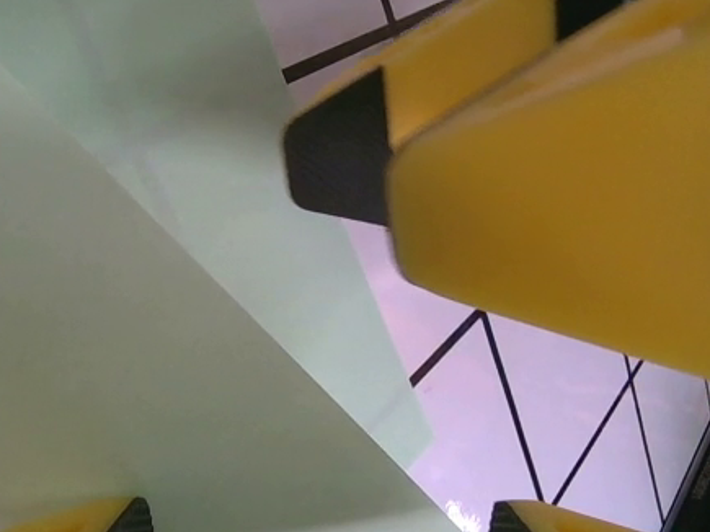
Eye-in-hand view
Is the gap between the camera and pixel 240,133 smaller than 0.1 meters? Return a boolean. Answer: false
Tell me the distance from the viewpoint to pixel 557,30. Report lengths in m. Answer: 0.13 meters
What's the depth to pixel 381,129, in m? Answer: 0.12 meters
